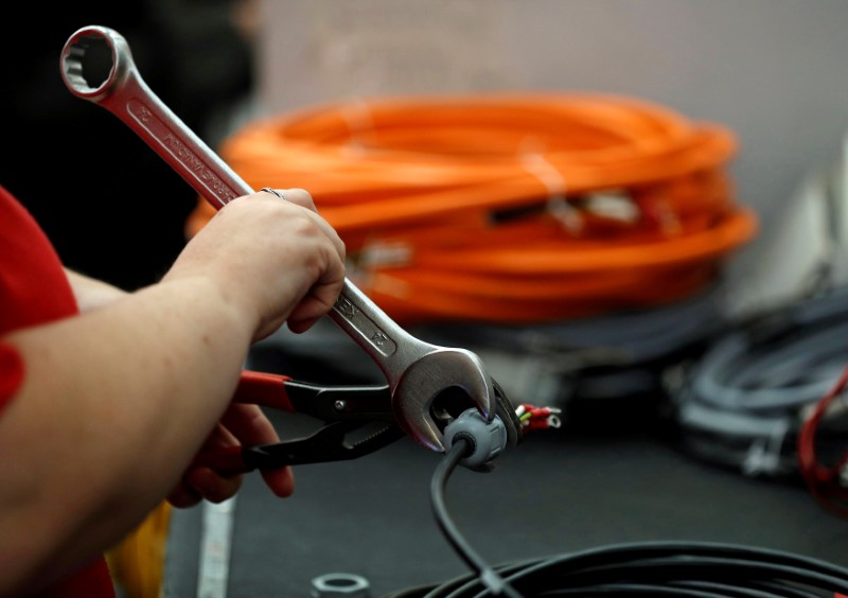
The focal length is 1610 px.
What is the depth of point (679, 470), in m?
1.448
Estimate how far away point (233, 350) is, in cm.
82.5
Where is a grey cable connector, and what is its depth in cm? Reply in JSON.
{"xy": [476, 438], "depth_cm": 89.3}
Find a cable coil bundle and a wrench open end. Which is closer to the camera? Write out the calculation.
Cable coil bundle: at (509, 199), depth ≈ 160.6 cm
Wrench open end: at (443, 381), depth ≈ 92.8 cm
Comparison: 92.8 < 160.6
Closer to the camera: wrench open end
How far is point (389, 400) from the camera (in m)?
0.963
